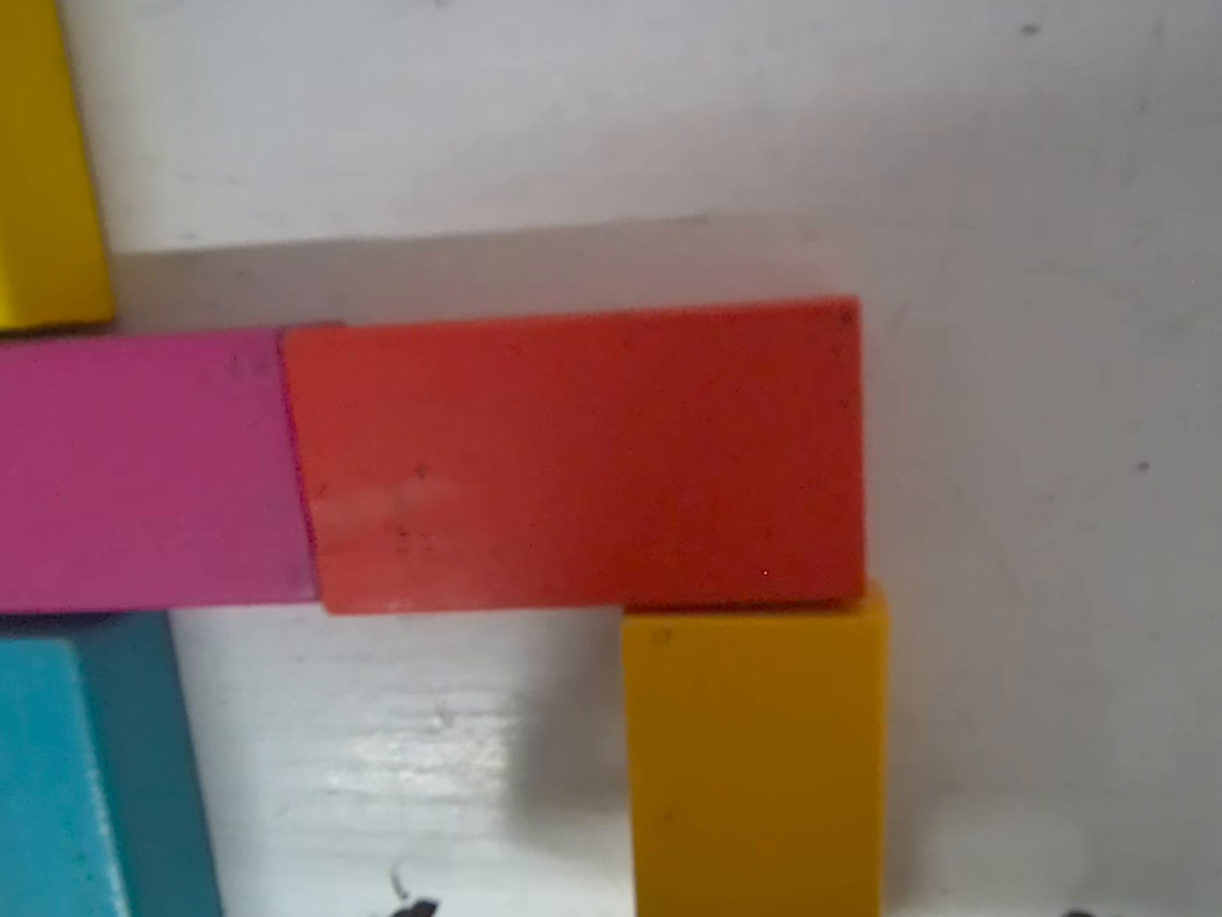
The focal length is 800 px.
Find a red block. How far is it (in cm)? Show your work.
Position in the image: (547, 462)
Opposite edges: (302, 479), (861, 448)
Size in pixels = sqrt((861 - 302)**2 + (479 - 448)**2) = 560 px
True size ~ 6.1 cm
Distance = focal length * true size / size in pixels = 800 * 6.1 / 560 = 8.7 cm
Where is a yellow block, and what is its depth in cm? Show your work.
Position in the image: (755, 695)
Opposite edges: (637, 908), (879, 908)
Size in pixels = 879 - 637 = 242 px
True size ~ 2.7 cm
Distance = focal length * true size / size in pixels = 800 * 2.7 / 242 = 8.9 cm
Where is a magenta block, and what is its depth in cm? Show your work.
Position in the image: (23, 477)
Opposite edges: (39, 339), (52, 611)
Size in pixels = sqrt((52 - 39)**2 + (611 - 339)**2) = 272 px
True size ~ 3.0 cm
Distance = focal length * true size / size in pixels = 800 * 3.0 / 272 = 8.8 cm
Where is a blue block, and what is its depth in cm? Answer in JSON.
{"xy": [31, 716], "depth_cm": 9.8}
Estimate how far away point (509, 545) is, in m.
0.088
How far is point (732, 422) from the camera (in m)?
0.083
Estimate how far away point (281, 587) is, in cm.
9.1
